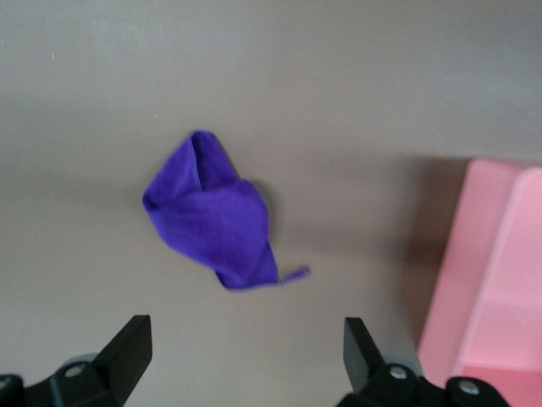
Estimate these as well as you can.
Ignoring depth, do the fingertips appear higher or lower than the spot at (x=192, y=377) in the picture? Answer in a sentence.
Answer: The fingertips are higher in the picture.
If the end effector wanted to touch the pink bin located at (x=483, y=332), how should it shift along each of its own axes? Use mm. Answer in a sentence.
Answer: Seen from the gripper's frame, the fingertips reach the pink bin by moving 312 mm right, 156 mm down and 278 mm forward.
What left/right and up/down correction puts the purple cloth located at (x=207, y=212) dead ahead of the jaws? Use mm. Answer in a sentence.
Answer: To point right at the purple cloth, I need to shift 63 mm left and 26 mm up.
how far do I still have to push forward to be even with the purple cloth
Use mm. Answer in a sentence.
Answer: Ignoring sideways offset, the purple cloth is ahead of the fingertips along the gripper's pointing direction by 222 mm.
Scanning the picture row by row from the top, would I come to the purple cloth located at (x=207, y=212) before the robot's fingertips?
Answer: Yes.
